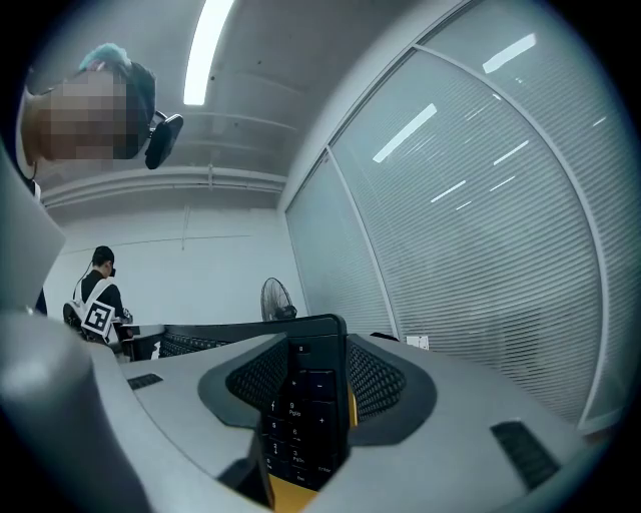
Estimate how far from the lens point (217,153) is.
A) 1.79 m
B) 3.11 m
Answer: A)
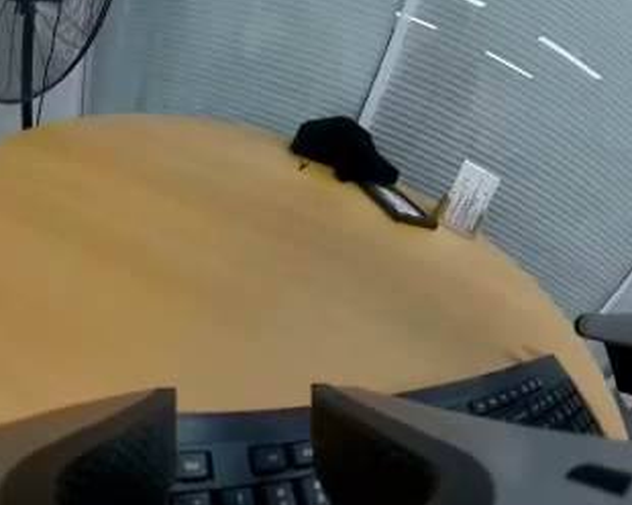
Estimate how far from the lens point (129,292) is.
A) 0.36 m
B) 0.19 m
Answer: B)
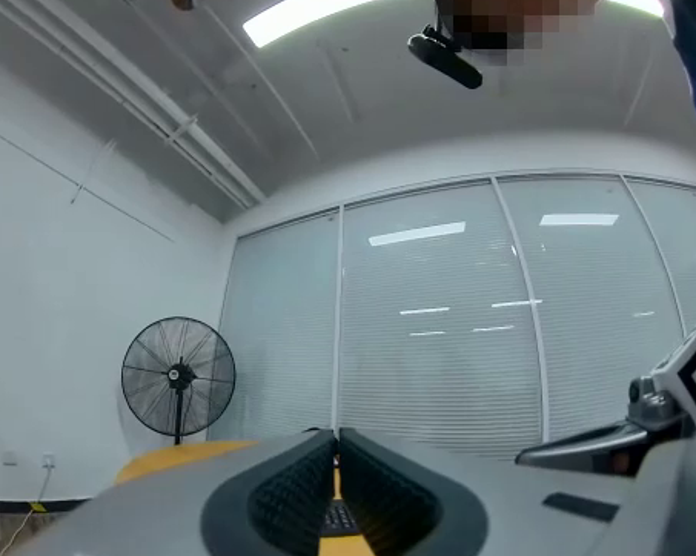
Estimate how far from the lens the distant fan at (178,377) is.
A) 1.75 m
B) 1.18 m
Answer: B)
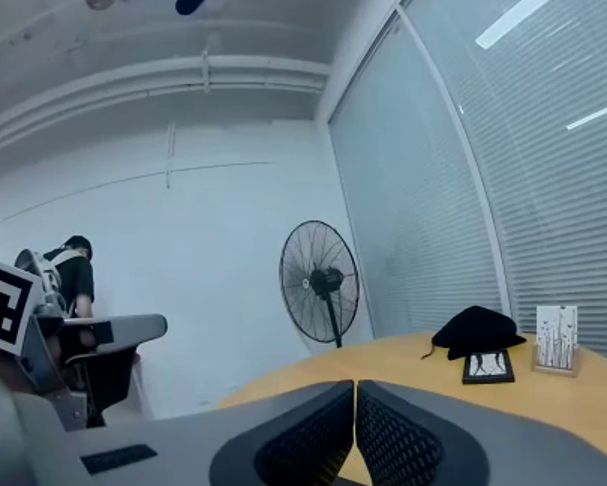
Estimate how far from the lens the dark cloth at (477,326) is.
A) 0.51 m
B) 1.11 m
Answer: A)
